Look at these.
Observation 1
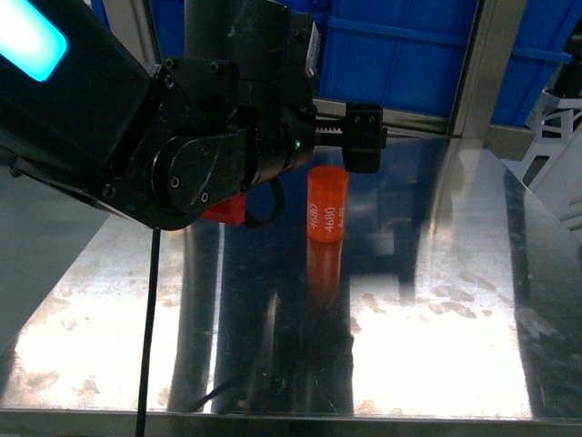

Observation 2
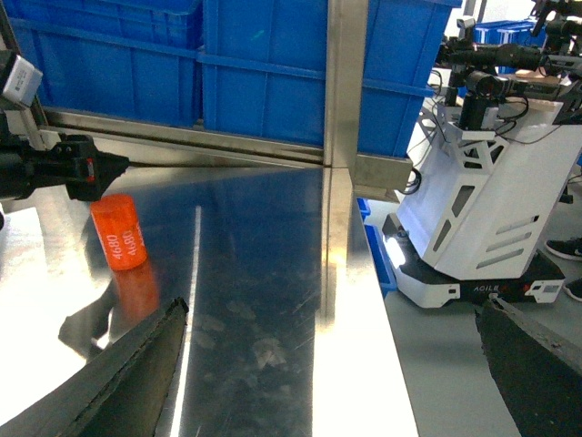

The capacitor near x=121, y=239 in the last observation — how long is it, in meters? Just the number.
0.09
